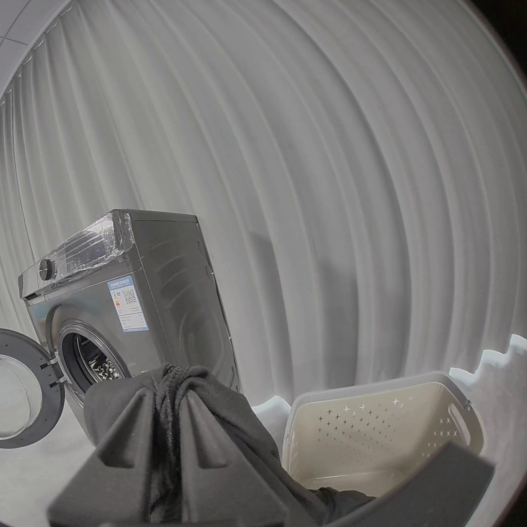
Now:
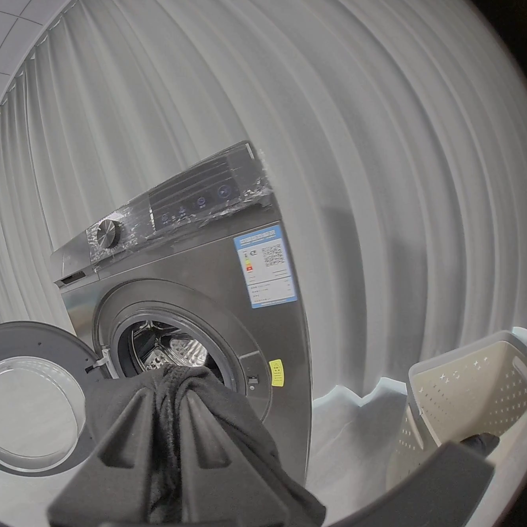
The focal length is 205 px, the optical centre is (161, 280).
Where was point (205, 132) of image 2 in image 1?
[150, 163]
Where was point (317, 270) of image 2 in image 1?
[244, 291]
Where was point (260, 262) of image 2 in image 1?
[123, 301]
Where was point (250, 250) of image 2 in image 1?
[116, 291]
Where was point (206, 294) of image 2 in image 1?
[99, 318]
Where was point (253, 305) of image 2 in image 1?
[124, 330]
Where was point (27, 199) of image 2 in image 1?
[13, 212]
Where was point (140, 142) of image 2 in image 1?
[99, 171]
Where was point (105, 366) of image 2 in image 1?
[57, 364]
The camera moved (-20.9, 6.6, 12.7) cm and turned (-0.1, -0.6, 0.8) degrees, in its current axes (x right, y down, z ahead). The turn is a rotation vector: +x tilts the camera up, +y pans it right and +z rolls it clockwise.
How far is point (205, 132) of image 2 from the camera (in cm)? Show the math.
Same point in image 1: (150, 163)
Lens distortion: too large to triangulate
Estimated depth ≈ 65.9 cm
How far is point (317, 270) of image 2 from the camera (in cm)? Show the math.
Same point in image 1: (244, 291)
Lens distortion: too large to triangulate
Estimated depth ≈ 57.8 cm
